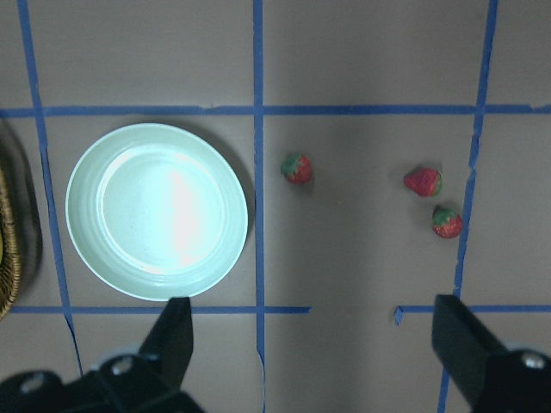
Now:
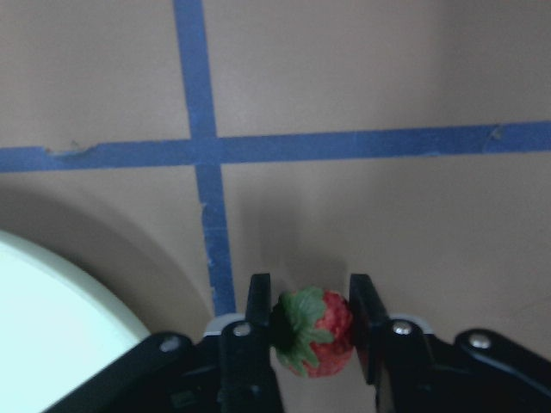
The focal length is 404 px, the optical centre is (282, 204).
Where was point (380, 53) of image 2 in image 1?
[316, 83]
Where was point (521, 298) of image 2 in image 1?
[363, 169]
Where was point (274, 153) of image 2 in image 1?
[281, 113]
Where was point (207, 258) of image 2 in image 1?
[254, 152]
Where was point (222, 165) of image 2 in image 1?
[263, 117]
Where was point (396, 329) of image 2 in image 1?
on the gripper
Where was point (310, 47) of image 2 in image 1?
[295, 80]
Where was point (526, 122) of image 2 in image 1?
[360, 106]
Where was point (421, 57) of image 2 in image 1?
[328, 85]
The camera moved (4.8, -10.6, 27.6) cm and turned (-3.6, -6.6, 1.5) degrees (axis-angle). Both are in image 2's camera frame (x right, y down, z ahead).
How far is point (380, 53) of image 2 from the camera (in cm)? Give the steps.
Match in image 1: (316, 83)
Lens distortion: small
Corrected for the turn = (316, 83) rotated by (3.6, 6.6, -1.5) degrees = (361, 51)
Shift in x = 361 − 380 = -19 px
Pixels from centre = 361 − 282 = 79 px
Depth = (focal length × move right − pixels from centre × move ahead) ÷ shift = (404 × 4.8 − 79 × 27.6) ÷ (-19) = (1939.2 − 2180.4) ÷ (-19) = -241.2 ÷ (-19) = 12.7 cm
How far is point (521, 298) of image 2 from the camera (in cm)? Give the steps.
Match in image 1: (363, 169)
Lens distortion: small
Corrected for the turn = (363, 169) rotated by (3.6, 6.6, -1.5) degrees = (412, 139)
Shift in y = 139 − 298 = -159 px
Pixels from centre = 139 − 204 = -65 px
Depth = (focal length × move down − pixels from centre × move ahead) ÷ shift = (404 × (-10.6) − (-65) × 27.6) ÷ (-159) = (-4282.4 − (-1794)) ÷ (-159) = -2488.4 ÷ (-159) = 15.7 cm
